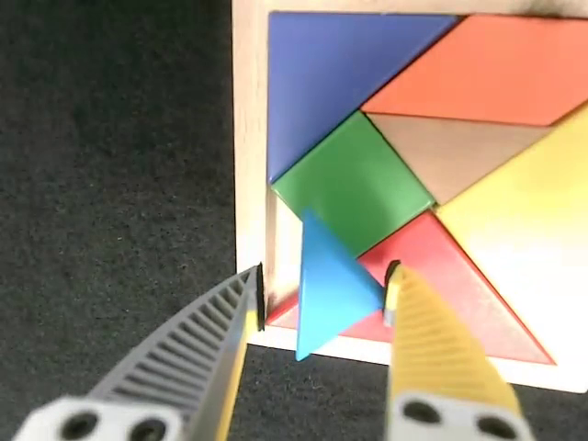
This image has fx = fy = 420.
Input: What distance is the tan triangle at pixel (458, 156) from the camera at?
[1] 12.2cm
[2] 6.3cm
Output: [1] 12.2cm
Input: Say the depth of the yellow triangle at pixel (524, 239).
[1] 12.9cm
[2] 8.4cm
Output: [1] 12.9cm
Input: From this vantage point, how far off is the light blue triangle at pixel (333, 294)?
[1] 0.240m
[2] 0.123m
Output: [2] 0.123m
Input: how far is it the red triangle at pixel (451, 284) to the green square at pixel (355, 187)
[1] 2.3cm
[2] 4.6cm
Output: [2] 4.6cm
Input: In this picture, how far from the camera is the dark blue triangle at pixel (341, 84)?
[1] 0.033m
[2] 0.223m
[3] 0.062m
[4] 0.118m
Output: [4] 0.118m
